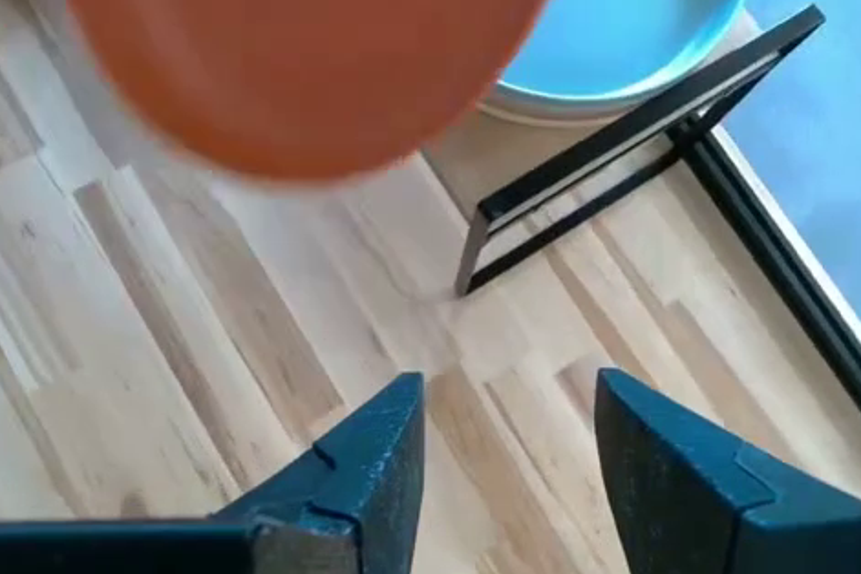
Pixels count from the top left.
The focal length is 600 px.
Prompt: Relative to where the hand is now, is the orange plate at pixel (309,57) left or right? Tell me briefly.
Response: Left!

Prompt: Along the gripper's forward direction, how far do the fingertips have left to the orange plate in mm? Tell me briefly.
Response: 120 mm ahead.

